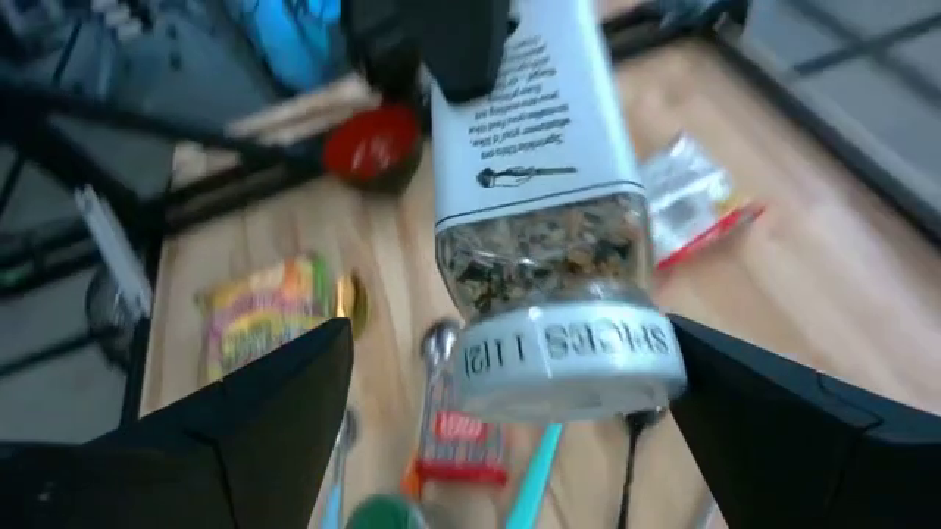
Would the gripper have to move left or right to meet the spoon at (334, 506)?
left
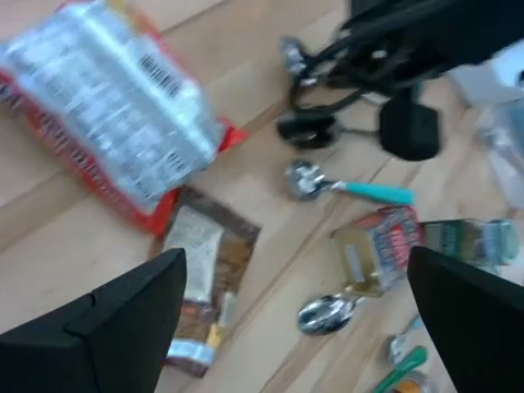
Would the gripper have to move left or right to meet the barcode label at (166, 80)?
left
